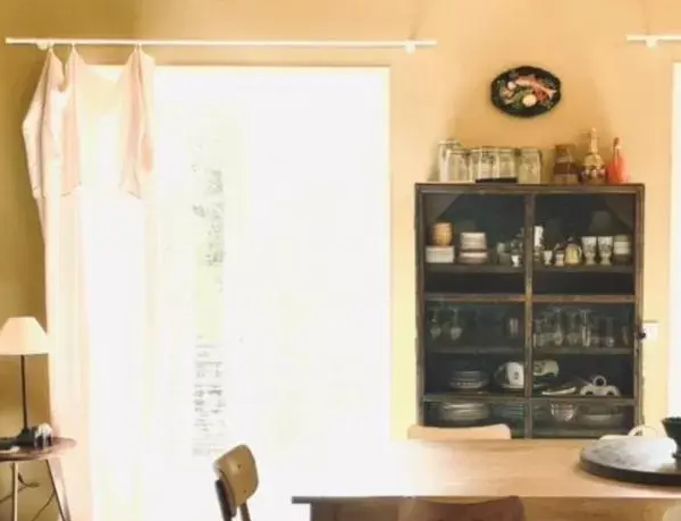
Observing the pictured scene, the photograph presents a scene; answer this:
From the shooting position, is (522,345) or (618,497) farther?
(522,345)

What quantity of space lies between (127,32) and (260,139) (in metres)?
0.79

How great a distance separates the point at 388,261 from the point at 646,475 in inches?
88.7

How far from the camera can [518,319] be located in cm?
455

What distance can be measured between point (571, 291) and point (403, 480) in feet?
6.58

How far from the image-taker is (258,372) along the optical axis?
16.6 ft

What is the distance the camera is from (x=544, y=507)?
2644 mm

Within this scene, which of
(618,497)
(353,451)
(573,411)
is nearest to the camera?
(618,497)

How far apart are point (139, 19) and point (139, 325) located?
1.44 meters

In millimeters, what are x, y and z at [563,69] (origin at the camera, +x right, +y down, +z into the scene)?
(1041, -891, 4657)

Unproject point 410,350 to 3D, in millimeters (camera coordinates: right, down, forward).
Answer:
(334, 428, 4810)

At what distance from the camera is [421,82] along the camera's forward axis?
15.6 ft

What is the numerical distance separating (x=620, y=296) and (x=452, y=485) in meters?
1.89

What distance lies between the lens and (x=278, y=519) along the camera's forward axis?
495cm

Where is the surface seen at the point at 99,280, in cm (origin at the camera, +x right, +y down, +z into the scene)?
(-111, 10, 482)

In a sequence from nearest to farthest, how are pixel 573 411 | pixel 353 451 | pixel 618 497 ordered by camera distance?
pixel 618 497 → pixel 353 451 → pixel 573 411

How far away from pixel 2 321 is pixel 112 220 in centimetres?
77

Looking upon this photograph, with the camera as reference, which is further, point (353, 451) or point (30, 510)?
point (30, 510)

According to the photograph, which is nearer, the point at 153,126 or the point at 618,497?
the point at 618,497

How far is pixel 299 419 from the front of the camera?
5052 millimetres

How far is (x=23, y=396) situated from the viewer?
4.89 meters

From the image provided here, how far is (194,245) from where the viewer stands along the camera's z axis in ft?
16.7

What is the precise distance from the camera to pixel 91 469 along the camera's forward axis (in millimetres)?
4846
